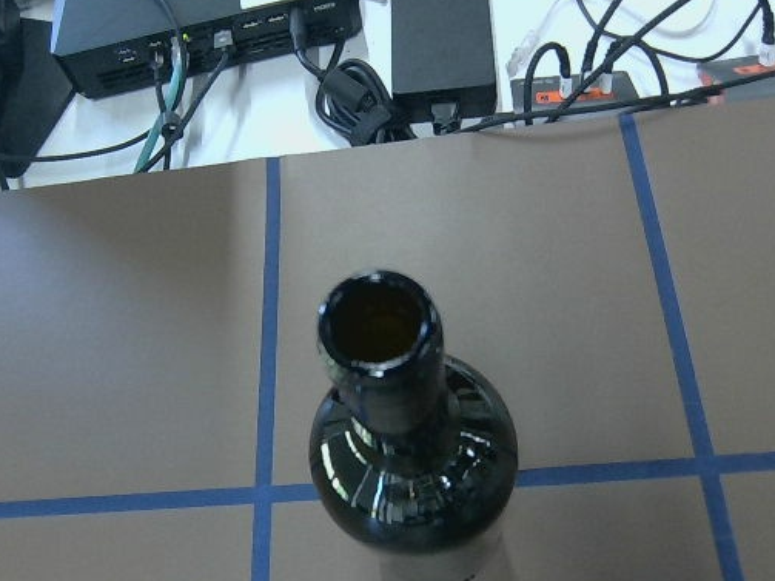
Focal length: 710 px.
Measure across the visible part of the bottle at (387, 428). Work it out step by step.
Actual size ≈ 6.9 cm
Edges: (312, 423), (515, 437)
Size in pixels = sqrt((515 - 312)^2 + (437 - 423)^2) = 203 px
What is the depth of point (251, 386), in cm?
43.2
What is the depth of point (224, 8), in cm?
60.1
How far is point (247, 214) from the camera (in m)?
0.48
